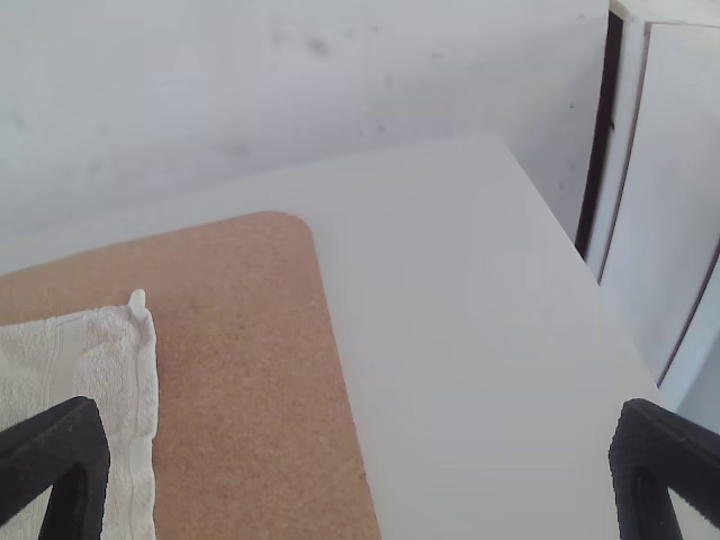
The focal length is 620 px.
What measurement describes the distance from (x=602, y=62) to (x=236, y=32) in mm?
544

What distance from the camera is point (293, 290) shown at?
419 mm

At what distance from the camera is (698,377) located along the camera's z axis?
2.763 feet

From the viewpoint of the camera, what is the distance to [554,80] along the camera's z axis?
85.1cm

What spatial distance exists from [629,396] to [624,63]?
637 millimetres

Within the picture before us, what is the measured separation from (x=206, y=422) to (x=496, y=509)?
0.570ft

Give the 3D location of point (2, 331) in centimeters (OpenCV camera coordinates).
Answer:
(-29.1, 3.8, 41.1)

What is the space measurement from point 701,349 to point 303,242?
26.71 inches

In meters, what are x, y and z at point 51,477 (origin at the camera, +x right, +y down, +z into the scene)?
(-0.047, 0.029, 0.077)

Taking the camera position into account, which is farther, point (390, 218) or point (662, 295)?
point (662, 295)

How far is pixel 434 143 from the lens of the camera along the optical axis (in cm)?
54.1

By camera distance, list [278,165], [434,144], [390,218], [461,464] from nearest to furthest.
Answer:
[461,464], [390,218], [434,144], [278,165]

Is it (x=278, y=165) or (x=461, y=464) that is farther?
(x=278, y=165)

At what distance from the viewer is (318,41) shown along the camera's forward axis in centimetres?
73.9

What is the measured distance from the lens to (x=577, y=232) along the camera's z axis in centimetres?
110.9

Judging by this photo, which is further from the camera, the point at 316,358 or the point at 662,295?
the point at 662,295

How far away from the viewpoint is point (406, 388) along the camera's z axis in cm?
36.1

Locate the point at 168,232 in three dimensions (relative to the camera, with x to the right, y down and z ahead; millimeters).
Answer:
(-160, -41, 472)

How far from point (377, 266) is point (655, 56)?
0.578m

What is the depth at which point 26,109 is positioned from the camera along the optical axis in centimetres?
69.1

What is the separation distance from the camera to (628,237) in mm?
969

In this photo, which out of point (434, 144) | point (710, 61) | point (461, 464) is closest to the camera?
point (461, 464)

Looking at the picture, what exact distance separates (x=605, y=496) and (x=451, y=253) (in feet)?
0.687
